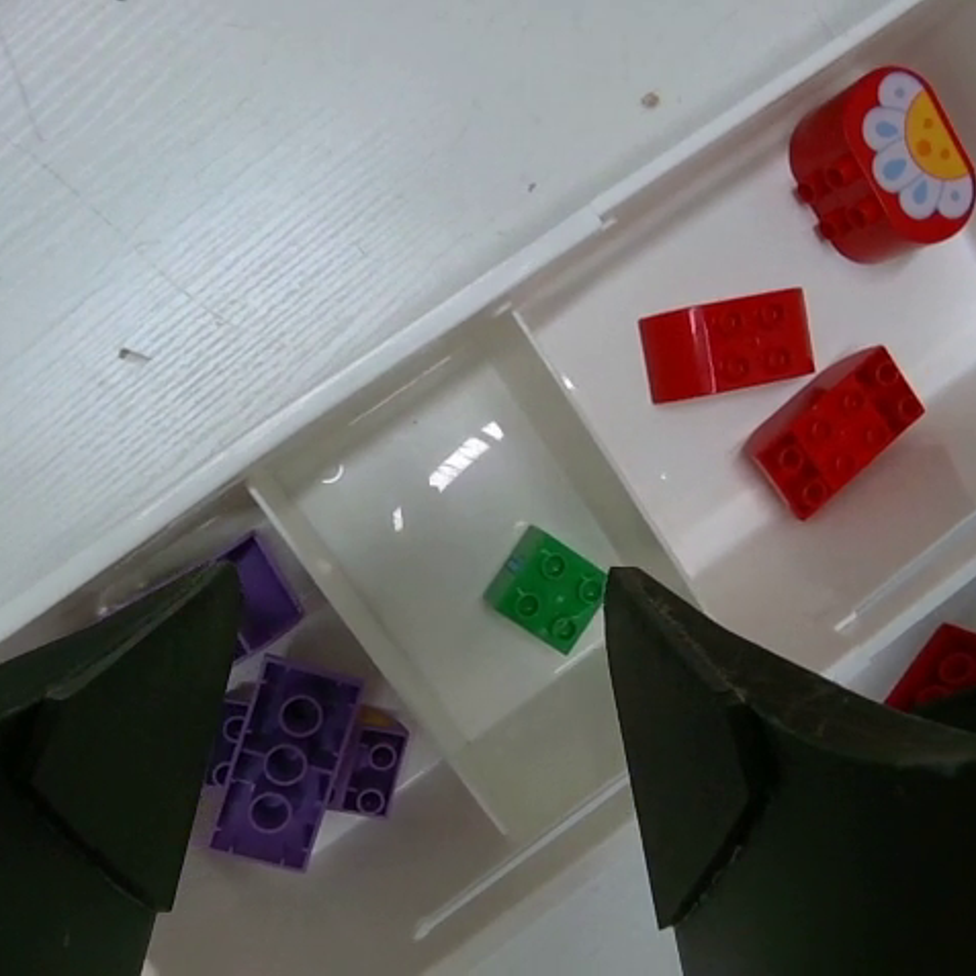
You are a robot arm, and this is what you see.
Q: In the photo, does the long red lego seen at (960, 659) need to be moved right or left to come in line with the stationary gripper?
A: left
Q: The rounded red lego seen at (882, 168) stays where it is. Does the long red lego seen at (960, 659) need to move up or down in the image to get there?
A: up
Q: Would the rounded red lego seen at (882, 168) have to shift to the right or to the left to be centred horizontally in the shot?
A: left
